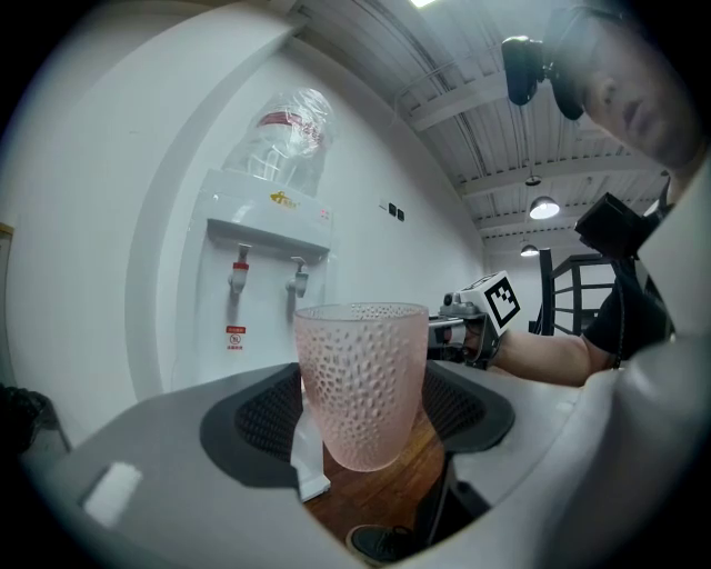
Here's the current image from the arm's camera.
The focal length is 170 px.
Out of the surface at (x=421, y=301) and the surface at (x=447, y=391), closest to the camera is the surface at (x=447, y=391).
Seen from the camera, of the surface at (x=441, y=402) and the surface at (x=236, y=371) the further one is the surface at (x=236, y=371).
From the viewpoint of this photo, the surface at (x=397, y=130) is 60 in away.
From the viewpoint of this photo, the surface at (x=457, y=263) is 101 in away.
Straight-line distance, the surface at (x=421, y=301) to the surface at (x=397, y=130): 78 in.
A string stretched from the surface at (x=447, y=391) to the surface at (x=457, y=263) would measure 118 in.
